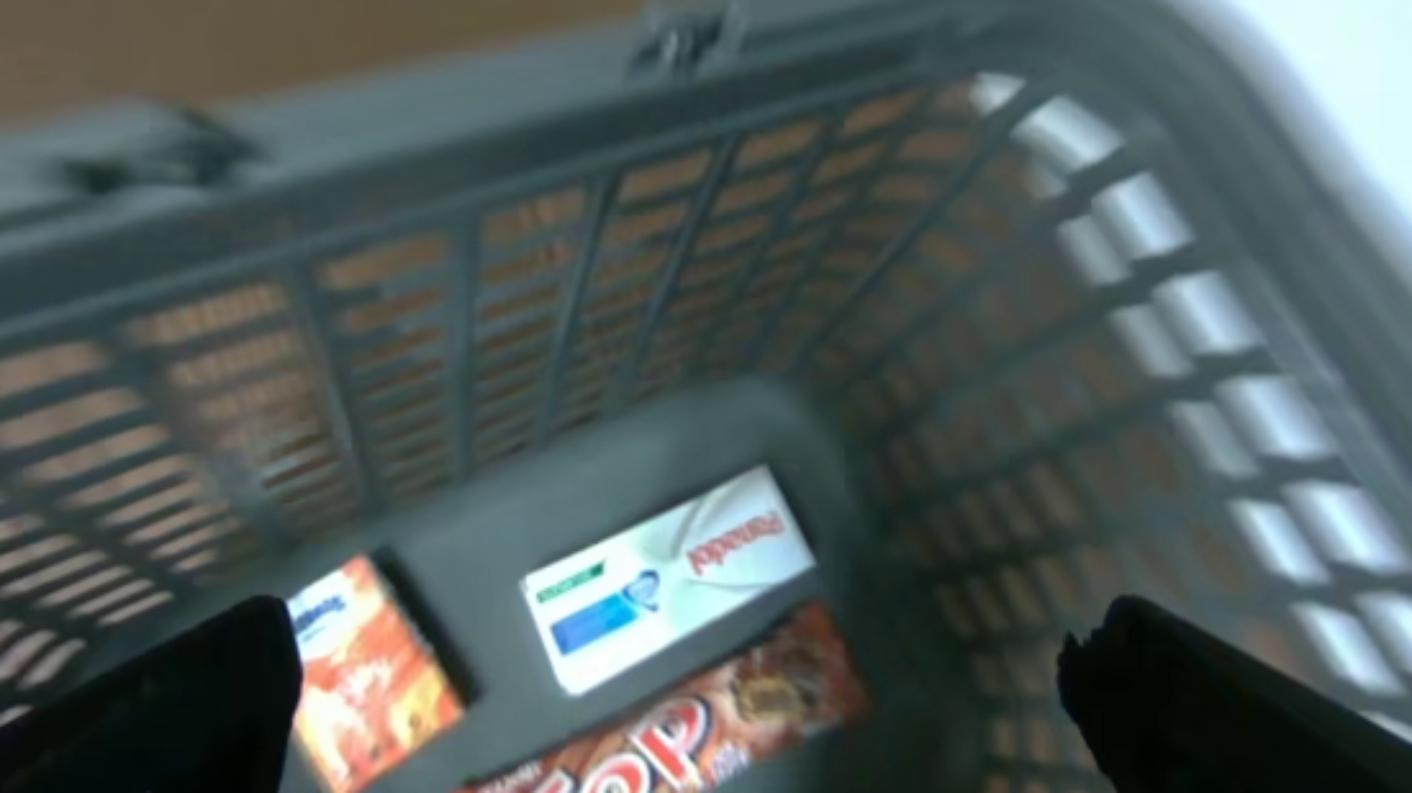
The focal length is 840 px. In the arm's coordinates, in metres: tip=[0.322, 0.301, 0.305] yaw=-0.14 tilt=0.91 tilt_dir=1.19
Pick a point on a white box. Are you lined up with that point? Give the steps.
White box: at (655, 581)
Where the gripper would land if lowered straight down: (481, 696)
Gap right in the image ≈ 0.067 m
Gap up in the image ≈ 0.047 m
Image right, in the arm's axes = (cos(yaw), sin(yaw)) = (cos(-0.14), sin(-0.14)) = (0.990, -0.140)
Image up, in the arm's axes = (-sin(yaw), cos(yaw)) = (0.140, 0.990)
Move = gap right * image right + gap up * image up = 0.067 * (0.990, -0.140) + 0.047 * (0.140, 0.990) = (0.073, 0.037) m
New position = tip + move = (0.322, 0.301) + (0.073, 0.037) = (0.395, 0.338) m
Length of the move = sqrt(0.073^2 + 0.037^2) = 0.082 m
Lined up (within 0.02 m)? 0.082 >= 0.02, so no
